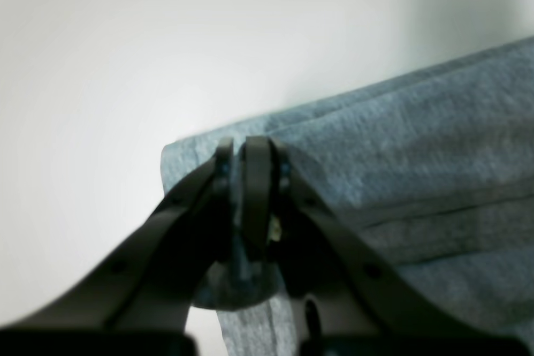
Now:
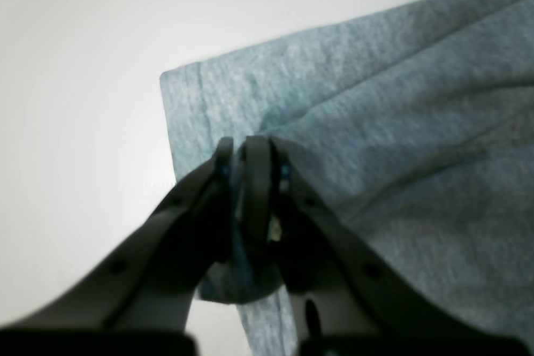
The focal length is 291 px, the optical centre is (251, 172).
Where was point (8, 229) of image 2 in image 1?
hidden
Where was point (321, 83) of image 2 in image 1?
hidden
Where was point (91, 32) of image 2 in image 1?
[95, 166]
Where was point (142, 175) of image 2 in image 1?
hidden
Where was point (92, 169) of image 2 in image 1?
hidden
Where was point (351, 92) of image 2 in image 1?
hidden
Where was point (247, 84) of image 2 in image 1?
hidden
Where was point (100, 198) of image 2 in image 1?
hidden
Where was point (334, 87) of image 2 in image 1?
hidden
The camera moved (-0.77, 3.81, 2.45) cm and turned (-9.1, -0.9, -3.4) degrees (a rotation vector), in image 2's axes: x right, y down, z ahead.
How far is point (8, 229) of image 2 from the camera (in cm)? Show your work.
Match in image 1: hidden, so can't triangulate
Depth by eye ≈ 20.8 cm
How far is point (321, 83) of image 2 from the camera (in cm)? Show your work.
Match in image 1: hidden, so can't triangulate
Depth by eye ≈ 14.6 cm
